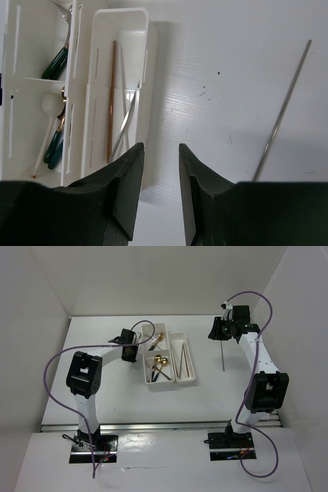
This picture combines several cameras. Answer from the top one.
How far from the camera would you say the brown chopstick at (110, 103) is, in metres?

Roughly 0.374 m from the viewpoint.

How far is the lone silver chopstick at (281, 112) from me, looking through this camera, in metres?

I'd estimate 0.298 m.

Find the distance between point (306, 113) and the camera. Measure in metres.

Estimated at 0.289 m.

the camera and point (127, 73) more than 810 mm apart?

Nope

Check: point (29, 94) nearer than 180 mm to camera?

Nope

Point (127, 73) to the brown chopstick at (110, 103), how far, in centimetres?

My estimate is 6.3 cm.

